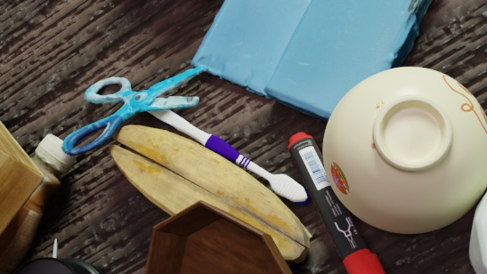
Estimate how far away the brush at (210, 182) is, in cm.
62.6
